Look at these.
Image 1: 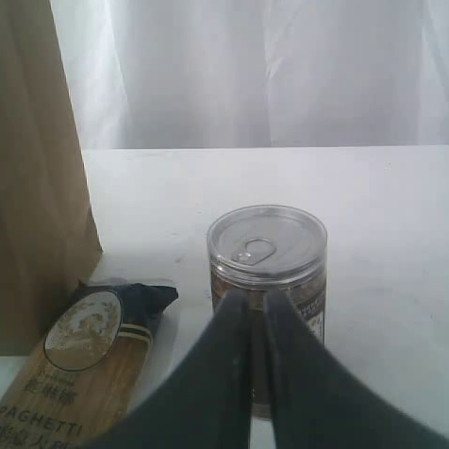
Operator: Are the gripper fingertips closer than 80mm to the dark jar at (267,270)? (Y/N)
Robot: N
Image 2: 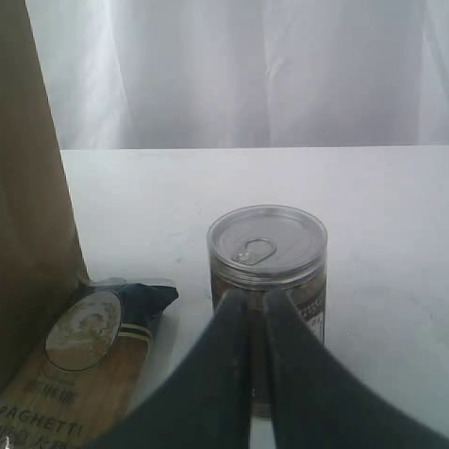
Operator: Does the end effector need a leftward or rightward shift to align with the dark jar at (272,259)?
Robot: Pretty sure it's right.
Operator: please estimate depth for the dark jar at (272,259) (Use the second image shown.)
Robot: I'd say 275mm.
